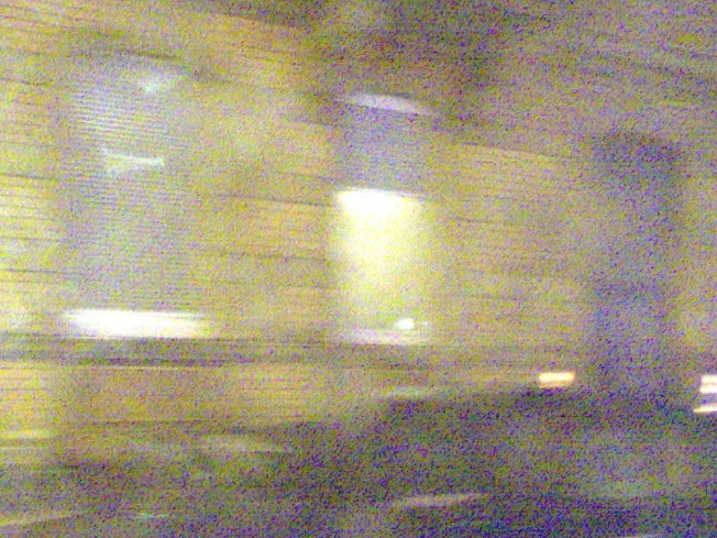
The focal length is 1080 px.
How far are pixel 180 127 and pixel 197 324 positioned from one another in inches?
61.0

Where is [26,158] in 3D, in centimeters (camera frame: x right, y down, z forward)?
(-245, -77, 839)

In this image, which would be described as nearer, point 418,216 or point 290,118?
point 290,118

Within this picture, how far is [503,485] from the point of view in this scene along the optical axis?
485cm

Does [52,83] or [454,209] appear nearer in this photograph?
[52,83]

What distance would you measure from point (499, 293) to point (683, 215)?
2510 millimetres

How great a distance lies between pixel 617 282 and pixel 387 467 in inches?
280

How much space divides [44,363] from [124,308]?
792mm

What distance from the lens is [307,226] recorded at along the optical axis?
30.8ft

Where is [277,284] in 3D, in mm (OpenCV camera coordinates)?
(-667, 132, 9205)

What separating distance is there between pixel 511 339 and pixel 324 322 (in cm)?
197

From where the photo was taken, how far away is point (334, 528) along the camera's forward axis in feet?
14.4

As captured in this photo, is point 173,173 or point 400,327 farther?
point 400,327

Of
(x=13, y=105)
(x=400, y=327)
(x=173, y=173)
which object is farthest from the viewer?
(x=400, y=327)

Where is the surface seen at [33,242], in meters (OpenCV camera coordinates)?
(-2.42, -0.17, 8.37)

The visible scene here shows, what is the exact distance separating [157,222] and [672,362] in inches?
221

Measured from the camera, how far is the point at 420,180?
10123 millimetres

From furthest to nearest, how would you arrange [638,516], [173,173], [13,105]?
[173,173] > [13,105] > [638,516]

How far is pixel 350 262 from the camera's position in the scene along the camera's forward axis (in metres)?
10.3

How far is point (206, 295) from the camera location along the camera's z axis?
9049 mm

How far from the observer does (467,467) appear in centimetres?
457

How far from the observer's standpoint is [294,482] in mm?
4797

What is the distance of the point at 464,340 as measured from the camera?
9.91 m
